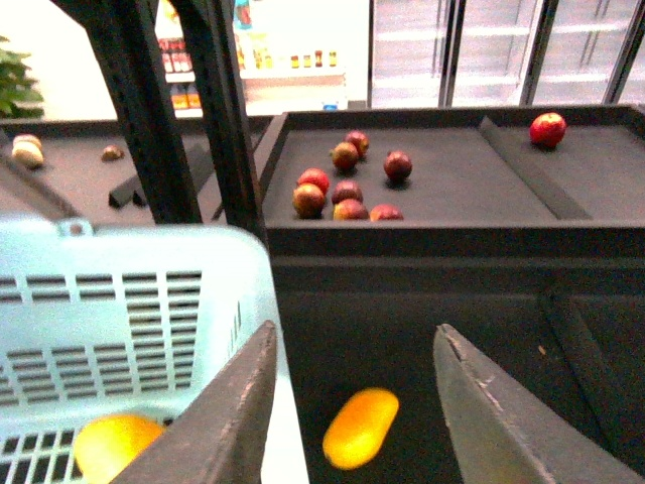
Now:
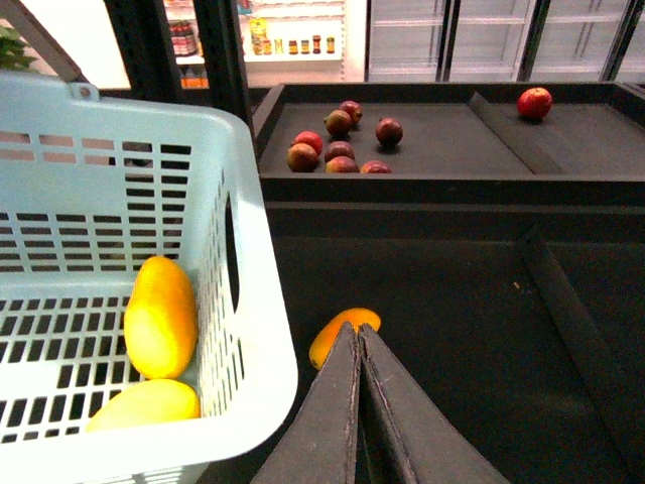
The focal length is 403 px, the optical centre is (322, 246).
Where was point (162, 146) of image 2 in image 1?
[168, 274]
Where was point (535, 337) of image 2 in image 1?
[566, 415]
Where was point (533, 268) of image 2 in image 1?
[558, 329]
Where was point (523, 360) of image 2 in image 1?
hidden
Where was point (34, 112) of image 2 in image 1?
[20, 255]
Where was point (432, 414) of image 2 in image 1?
on the gripper
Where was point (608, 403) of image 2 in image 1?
out of view
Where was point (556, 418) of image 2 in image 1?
out of view
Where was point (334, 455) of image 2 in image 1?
on the gripper
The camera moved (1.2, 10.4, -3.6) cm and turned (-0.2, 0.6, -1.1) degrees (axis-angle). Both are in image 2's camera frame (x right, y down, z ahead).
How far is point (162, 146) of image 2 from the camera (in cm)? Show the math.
Same point in image 1: (168, 274)
Lens distortion: small
Without the rotation = (168, 274) rotated by (0.2, -0.6, 1.1) degrees = (163, 270)
Parallax in y = 270 − 146 = 124 px
Pixels from centre = 270 − 246 = 24 px
Depth = (focal length × move down − pixels from centre × move ahead) ÷ parallax = (403 × 10.4 − 24 × (-3.6)) ÷ 124 = (4191.2 − (-86.4)) ÷ 124 = 4277.6 ÷ 124 = 34.5 cm
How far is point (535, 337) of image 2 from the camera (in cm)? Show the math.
Same point in image 1: (566, 415)
Lens distortion: small
Without the rotation = (566, 415) rotated by (0.2, -0.6, 1.1) degrees = (557, 417)
Parallax in y = 417 − 337 = 80 px
Pixels from centre = 417 − 246 = 171 px
Depth = (focal length × move down − pixels from centre × move ahead) ÷ parallax = (403 × 10.4 − 171 × (-3.6)) ÷ 80 = (4191.2 − (-615.6)) ÷ 80 = 4806.8 ÷ 80 = 60.1 cm
